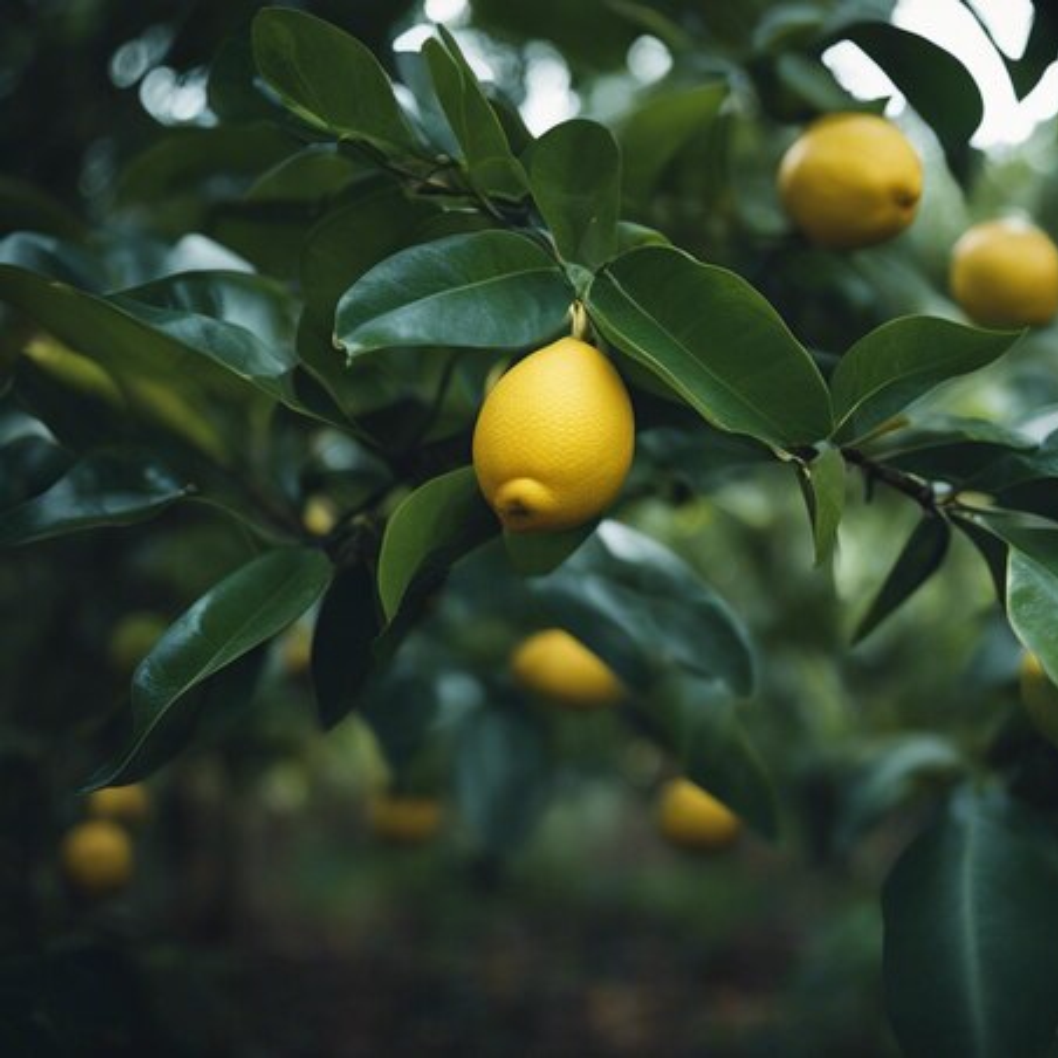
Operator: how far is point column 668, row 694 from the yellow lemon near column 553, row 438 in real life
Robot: Somewhere around 26.3 cm.
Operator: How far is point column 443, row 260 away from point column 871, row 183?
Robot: 22.8 cm
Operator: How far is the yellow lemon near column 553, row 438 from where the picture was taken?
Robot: That's 56.5 cm.
